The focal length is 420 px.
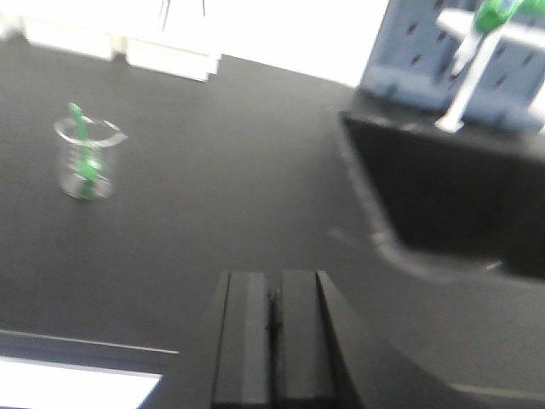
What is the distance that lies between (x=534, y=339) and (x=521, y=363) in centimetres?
4.2

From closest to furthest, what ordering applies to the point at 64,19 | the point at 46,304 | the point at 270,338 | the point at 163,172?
1. the point at 270,338
2. the point at 46,304
3. the point at 163,172
4. the point at 64,19

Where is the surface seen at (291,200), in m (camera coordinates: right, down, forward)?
(0.022, 0.011, 0.465)

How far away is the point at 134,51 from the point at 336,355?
0.696 m

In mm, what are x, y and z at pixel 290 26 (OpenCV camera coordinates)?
(41, -342, 881)

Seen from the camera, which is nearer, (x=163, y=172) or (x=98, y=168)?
(x=98, y=168)

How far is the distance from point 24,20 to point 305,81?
0.503m

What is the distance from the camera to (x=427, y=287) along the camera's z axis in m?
0.394

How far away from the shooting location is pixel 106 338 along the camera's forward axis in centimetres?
26.8

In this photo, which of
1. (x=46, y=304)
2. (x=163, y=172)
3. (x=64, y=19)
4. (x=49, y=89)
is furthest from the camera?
(x=64, y=19)

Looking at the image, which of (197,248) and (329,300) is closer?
(329,300)

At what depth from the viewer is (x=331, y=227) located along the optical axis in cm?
43.8

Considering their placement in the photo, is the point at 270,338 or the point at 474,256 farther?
the point at 474,256

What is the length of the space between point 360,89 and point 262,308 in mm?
877

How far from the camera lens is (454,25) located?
0.658 meters

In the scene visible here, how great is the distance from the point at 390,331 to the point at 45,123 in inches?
16.44

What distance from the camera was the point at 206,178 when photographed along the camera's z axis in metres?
0.460

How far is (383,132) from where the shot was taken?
775mm

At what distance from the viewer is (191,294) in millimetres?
315

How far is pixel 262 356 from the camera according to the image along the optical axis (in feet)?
0.278

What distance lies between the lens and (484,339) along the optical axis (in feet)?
1.171

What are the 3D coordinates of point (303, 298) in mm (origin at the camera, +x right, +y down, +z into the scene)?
(8, 27, 104)

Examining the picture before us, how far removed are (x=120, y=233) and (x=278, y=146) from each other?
0.277 metres
